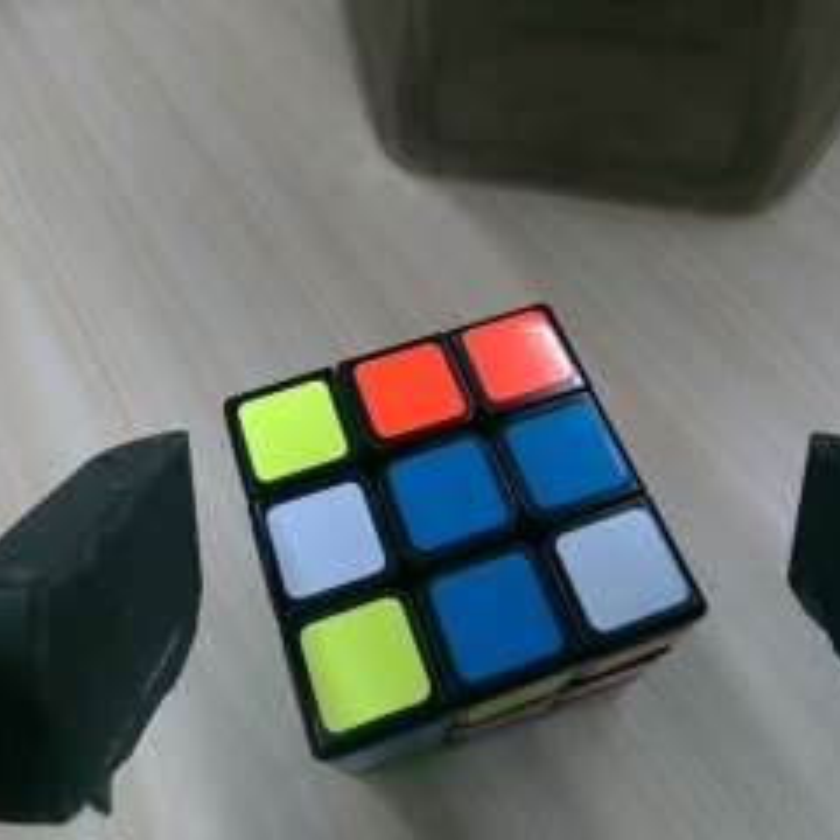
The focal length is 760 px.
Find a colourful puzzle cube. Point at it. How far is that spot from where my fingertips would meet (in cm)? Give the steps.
Where the fingertips would meet: pixel (485, 463), depth ≈ 11.2 cm
Colourful puzzle cube: pixel (481, 586), depth ≈ 10.3 cm
Ahead = object depth - fingertip depth = 10.3 - 11.2 = -0.9 cm
Right of the fingertips ≈ -0.1 cm
Down from the fingertips ≈ 1.6 cm
Straight-line distance = sqrt(ahead^2 + right^2 + down^2) = sqrt((-0.9)^2 + (-0.1)^2 + 1.6^2) = 1.8 cm
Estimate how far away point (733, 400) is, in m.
0.180
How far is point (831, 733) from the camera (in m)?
0.145
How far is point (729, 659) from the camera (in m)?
0.152
